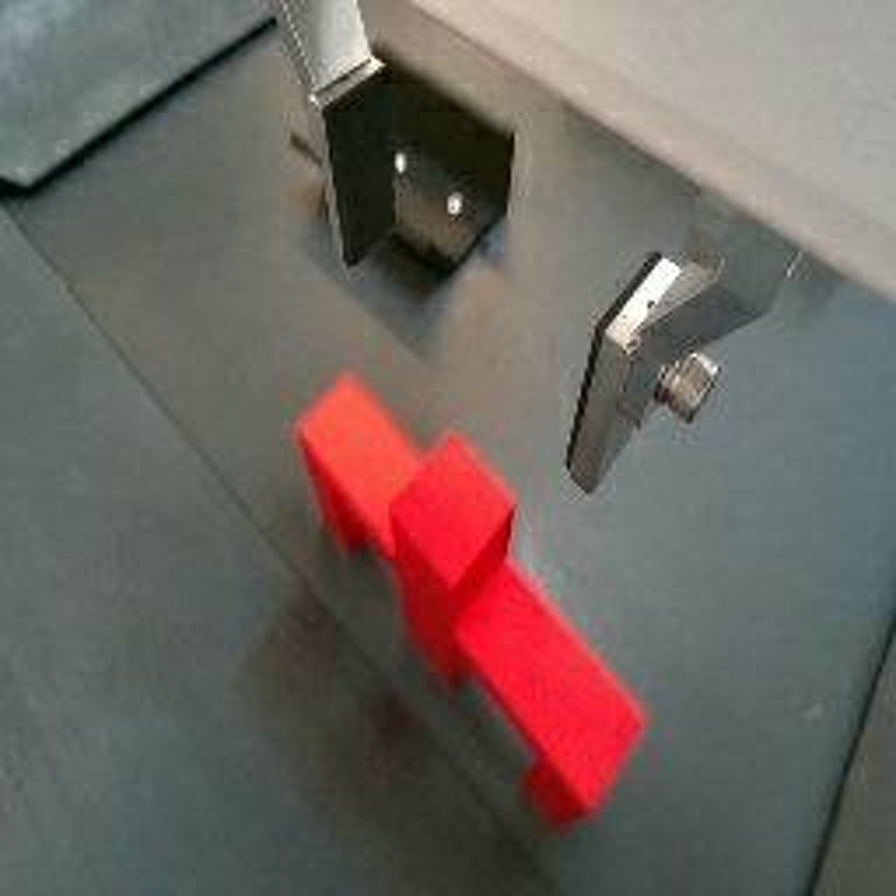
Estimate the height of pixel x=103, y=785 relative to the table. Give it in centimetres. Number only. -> 8.8
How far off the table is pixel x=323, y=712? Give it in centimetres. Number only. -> 3.5
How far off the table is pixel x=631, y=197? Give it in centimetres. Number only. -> 0.0
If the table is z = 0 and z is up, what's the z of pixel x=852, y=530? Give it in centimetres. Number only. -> 0.0
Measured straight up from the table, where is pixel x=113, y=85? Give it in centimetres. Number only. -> 2.0
